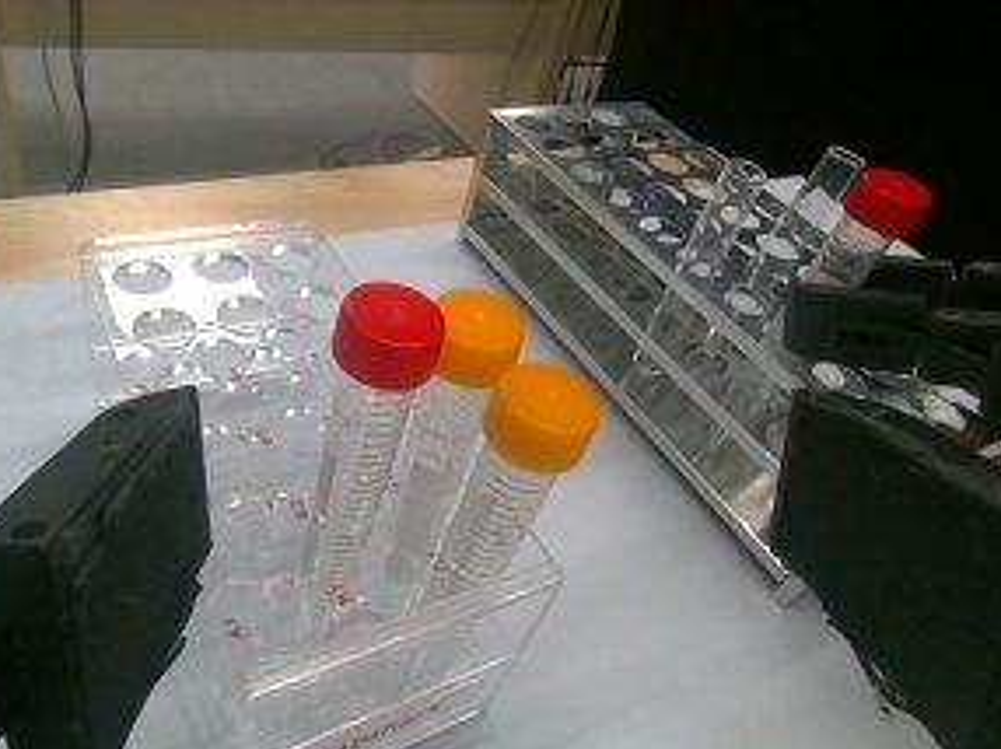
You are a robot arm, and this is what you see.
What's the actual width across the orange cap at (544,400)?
2.0 cm.
